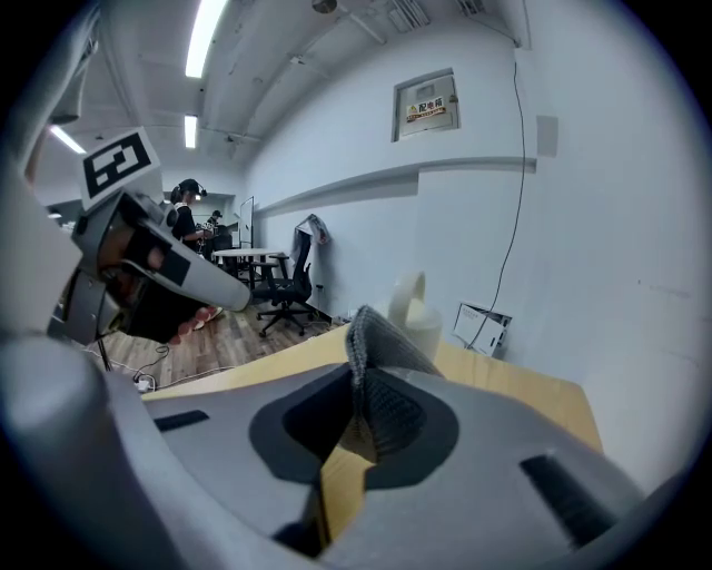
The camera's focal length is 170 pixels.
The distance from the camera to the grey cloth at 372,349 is 0.10 m.
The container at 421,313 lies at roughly 0.12 m from the camera.
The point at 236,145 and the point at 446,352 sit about 4.90 m from each other.
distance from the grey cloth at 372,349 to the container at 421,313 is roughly 0.05 m
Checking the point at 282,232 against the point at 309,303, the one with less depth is the point at 309,303.
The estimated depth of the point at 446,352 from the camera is 0.35 m.
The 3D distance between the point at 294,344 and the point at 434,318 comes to 1.50 m.
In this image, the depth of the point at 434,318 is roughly 0.12 m.
